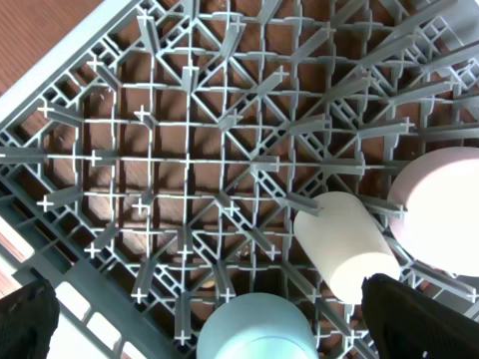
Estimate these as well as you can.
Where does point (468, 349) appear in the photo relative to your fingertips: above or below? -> below
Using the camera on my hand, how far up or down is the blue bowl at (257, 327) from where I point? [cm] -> down by 16.6 cm
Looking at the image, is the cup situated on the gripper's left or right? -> right
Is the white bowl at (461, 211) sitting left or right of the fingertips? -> right
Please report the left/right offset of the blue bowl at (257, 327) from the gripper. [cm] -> right by 4.6 cm
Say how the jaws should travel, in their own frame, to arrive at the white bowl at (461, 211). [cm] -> right by 21.6 cm, down by 7.0 cm and forward by 16.0 cm
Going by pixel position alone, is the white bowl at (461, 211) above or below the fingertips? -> above
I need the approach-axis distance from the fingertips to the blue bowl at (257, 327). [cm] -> 12.5 cm
